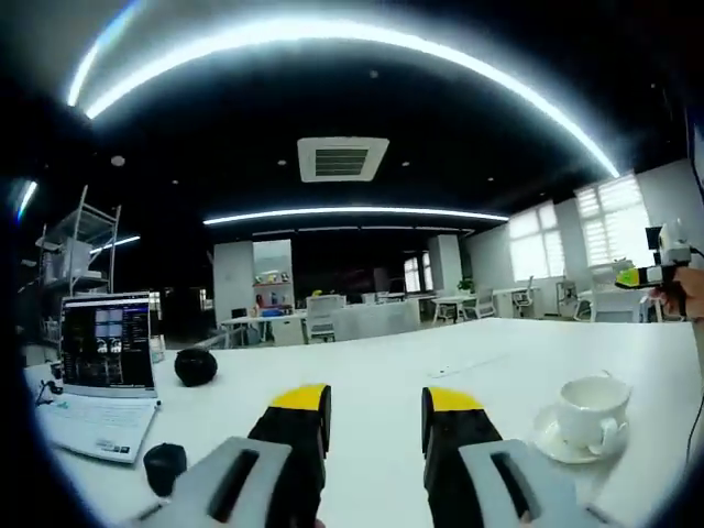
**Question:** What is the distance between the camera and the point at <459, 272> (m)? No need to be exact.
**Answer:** The range from the camera to the point at <459, 272> is 6.0 m.

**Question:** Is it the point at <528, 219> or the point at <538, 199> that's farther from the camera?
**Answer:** When the point at <528, 219> and the point at <538, 199> are compared by camera distance, the farther is the point at <528, 219>.

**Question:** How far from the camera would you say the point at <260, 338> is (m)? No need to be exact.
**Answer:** From the viewpoint of this photo, the point at <260, 338> is 4.3 m away.

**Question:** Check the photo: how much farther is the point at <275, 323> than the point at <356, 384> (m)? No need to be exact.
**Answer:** The point at <275, 323> is farther from the camera than the point at <356, 384> by 2.4 m.

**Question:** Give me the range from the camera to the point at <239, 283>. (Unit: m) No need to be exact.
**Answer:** The distance between the lens and the point at <239, 283> is 4.8 m.

